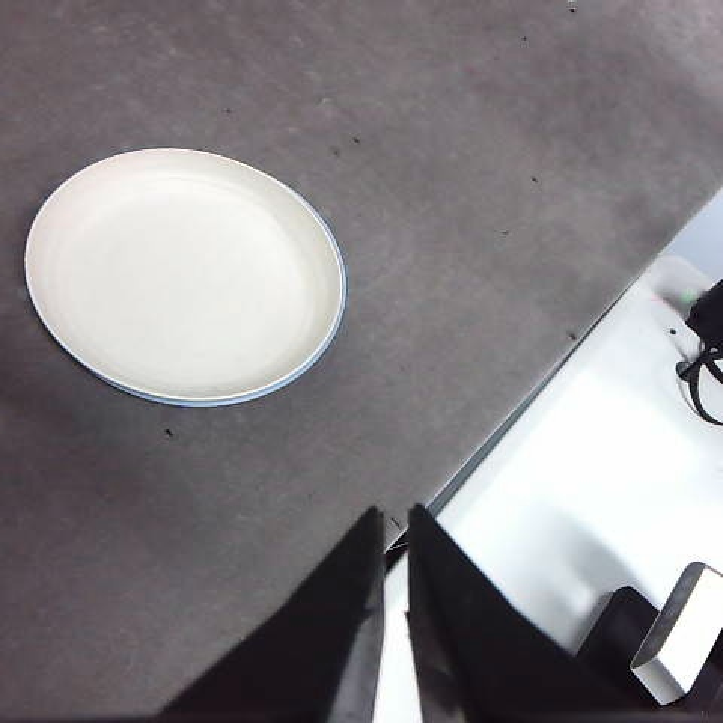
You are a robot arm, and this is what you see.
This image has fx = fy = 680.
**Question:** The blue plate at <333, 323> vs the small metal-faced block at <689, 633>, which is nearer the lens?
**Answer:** The small metal-faced block is in front.

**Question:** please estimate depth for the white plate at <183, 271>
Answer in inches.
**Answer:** Roughly 19.3 in.

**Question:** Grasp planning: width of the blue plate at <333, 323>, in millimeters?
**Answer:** I'd put it at 210 mm.

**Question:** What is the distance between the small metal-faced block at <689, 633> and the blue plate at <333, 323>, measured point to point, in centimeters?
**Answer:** I get 29.4 cm.

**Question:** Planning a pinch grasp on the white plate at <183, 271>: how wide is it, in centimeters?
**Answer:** Just about 21.0 cm.

